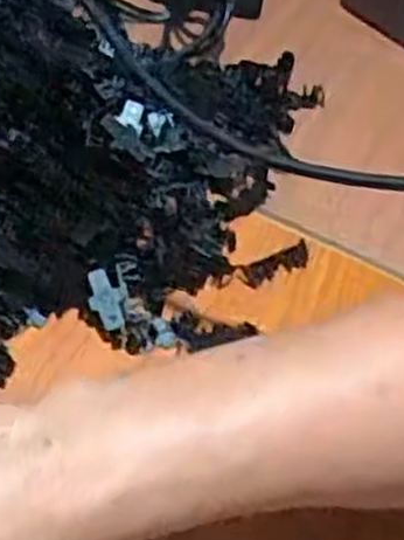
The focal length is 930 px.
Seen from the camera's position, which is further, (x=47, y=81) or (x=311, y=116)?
(x=311, y=116)

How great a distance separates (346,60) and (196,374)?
0.288 metres

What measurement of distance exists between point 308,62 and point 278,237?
138 millimetres

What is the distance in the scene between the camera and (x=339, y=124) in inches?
20.53

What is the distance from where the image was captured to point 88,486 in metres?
0.277

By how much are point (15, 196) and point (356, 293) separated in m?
0.165

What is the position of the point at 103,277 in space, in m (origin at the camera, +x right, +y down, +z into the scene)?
(-0.043, 0.003, 0.409)

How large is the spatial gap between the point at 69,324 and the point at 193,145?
0.356 feet

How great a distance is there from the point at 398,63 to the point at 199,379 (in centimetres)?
31.0

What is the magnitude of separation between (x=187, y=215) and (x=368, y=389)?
6.35 inches

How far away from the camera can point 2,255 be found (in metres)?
0.393

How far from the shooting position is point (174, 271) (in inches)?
16.79

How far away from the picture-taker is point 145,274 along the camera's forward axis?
1.379 feet

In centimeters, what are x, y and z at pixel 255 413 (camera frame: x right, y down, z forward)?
(1.6, 4.3, 29.5)

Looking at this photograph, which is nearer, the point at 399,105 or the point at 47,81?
the point at 47,81

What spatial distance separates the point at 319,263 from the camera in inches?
17.60

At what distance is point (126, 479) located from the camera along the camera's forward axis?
280 millimetres

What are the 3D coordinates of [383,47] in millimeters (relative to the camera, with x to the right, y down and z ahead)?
(109, -133, 550)

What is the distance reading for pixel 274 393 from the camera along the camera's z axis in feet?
0.982

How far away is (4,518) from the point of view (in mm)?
270

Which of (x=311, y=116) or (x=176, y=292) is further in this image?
(x=311, y=116)
